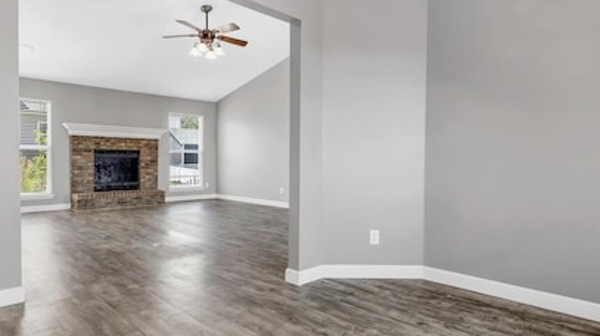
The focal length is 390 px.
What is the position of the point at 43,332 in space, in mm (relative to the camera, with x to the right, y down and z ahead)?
(-1595, 1023, 2392)

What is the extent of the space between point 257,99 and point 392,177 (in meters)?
6.57

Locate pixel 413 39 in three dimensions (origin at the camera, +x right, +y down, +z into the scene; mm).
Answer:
(1012, -1151, 3571)

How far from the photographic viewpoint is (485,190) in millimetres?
3262

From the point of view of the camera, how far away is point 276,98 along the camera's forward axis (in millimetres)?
9215

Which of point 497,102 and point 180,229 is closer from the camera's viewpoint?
point 497,102

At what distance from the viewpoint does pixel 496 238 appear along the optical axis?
3197 millimetres

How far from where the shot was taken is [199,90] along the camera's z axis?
9664mm

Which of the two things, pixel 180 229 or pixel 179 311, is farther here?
pixel 180 229

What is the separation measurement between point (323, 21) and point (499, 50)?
147cm

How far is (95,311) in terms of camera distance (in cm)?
272

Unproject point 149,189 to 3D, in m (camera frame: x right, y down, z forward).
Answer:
(-3.62, 0.52, 9.39)

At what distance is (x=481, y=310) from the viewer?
2870mm

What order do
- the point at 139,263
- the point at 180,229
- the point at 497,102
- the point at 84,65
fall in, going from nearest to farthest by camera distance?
the point at 497,102 < the point at 139,263 < the point at 180,229 < the point at 84,65

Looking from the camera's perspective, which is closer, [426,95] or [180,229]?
[426,95]

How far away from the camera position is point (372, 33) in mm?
3582

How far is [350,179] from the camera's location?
11.8 ft

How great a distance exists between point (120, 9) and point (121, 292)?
13.4 feet

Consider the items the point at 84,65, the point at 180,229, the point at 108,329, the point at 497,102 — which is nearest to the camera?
the point at 108,329

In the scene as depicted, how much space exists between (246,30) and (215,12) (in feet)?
3.59

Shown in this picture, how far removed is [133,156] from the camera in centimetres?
918

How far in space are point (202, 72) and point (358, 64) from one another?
5.79 m

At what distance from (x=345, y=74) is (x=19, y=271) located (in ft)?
10.1
